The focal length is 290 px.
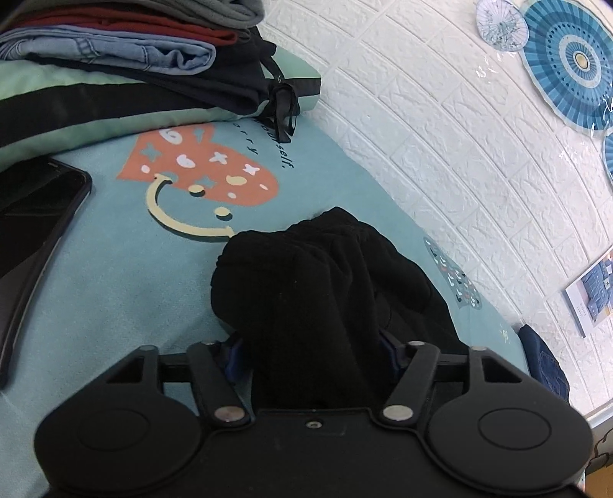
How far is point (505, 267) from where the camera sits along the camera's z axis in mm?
503

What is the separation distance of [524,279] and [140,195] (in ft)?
2.20

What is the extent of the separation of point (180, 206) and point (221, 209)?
32mm

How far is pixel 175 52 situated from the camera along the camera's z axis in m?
0.16

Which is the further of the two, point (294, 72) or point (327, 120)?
point (327, 120)

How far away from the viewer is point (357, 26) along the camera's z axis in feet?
1.30

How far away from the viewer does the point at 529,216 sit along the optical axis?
0.44m

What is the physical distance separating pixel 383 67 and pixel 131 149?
0.46 meters

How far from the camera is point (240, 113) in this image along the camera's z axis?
0.808 feet

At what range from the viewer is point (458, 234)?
0.52 meters

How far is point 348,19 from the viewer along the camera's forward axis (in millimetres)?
394

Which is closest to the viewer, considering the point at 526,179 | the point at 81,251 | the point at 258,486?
the point at 258,486

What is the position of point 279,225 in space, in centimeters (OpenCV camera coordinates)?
(-2.8, -2.8, 22.7)

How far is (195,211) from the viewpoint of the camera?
0.594 ft

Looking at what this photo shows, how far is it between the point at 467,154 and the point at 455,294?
0.868ft

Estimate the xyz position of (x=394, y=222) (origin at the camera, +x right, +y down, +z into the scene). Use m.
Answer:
(0.116, -0.055, 0.396)

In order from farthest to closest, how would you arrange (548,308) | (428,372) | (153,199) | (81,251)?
(548,308) > (153,199) > (81,251) > (428,372)

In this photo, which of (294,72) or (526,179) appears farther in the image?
(526,179)

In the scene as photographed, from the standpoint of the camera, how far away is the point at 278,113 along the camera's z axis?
0.32 metres

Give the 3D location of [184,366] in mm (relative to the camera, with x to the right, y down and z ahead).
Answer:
(-45, 37, 88)

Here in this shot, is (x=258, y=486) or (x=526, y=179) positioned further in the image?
(x=526, y=179)

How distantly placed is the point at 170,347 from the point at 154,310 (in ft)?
0.07

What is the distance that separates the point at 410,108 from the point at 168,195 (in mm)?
455
